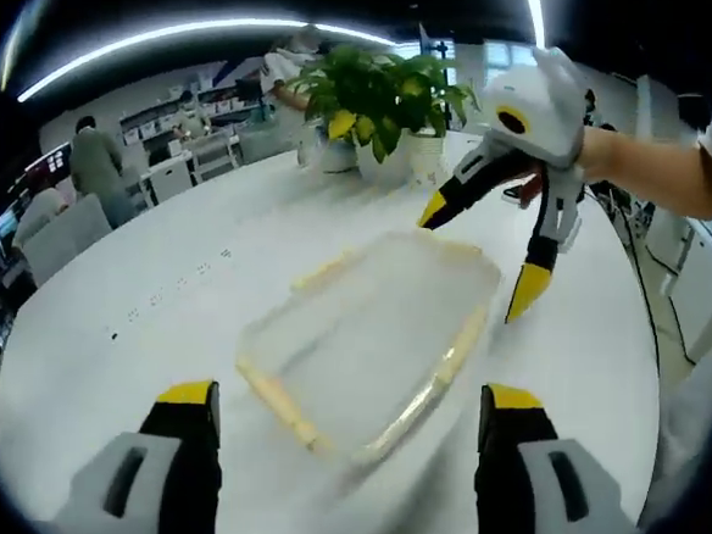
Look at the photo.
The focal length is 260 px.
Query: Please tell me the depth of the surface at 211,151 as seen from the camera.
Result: 237.3 cm.
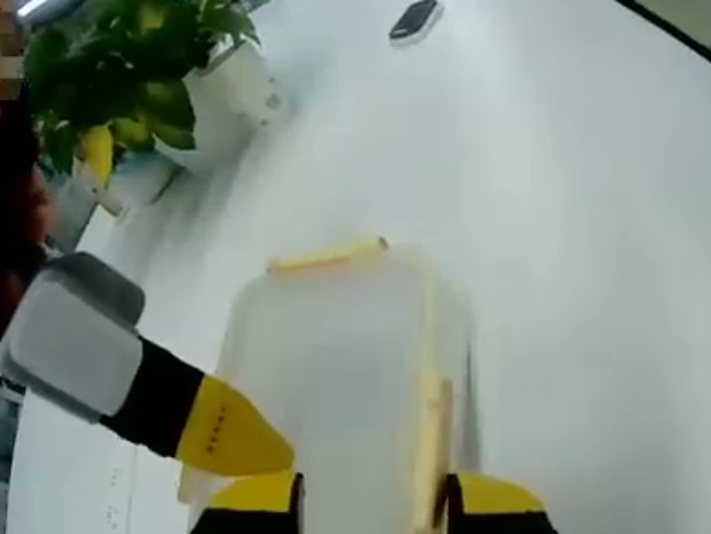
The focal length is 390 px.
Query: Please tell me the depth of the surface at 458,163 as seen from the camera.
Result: 26.9 cm.
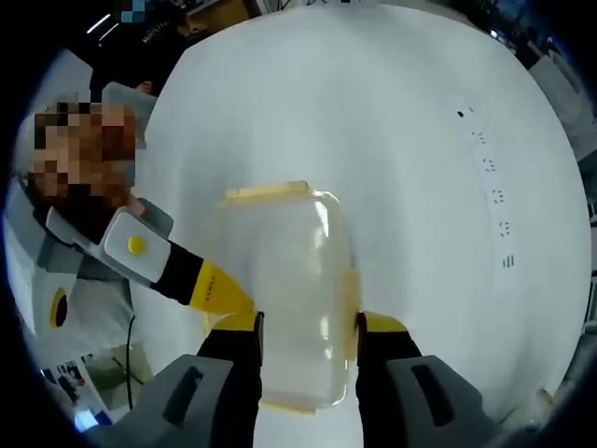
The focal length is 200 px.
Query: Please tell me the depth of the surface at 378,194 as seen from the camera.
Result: 19.3 cm.
